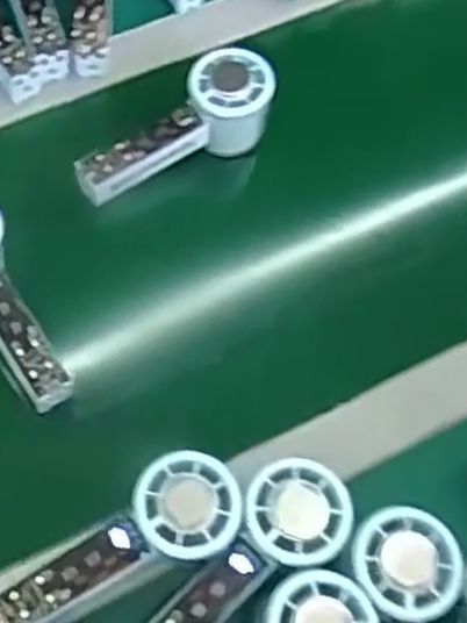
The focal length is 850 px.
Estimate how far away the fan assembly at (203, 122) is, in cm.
60.8
